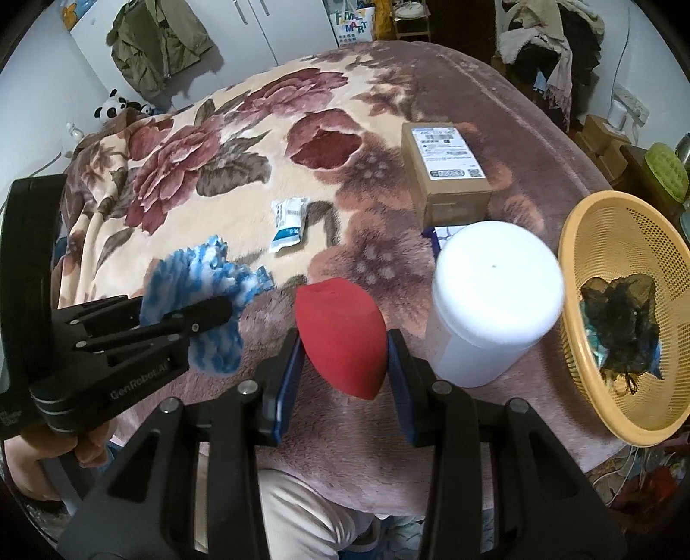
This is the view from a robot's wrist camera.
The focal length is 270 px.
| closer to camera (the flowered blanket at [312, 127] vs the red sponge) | the red sponge |
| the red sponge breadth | 1.3 in |
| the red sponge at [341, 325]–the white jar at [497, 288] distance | 4.2 in |
